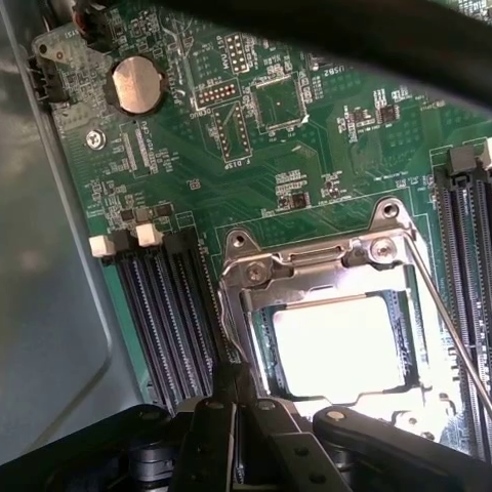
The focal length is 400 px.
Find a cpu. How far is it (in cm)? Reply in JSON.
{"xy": [341, 347], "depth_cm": 15.3}
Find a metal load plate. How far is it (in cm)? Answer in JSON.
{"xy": [316, 268], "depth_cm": 14.9}
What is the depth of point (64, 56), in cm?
15.8
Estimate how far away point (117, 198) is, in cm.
16.8
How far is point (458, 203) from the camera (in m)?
0.13
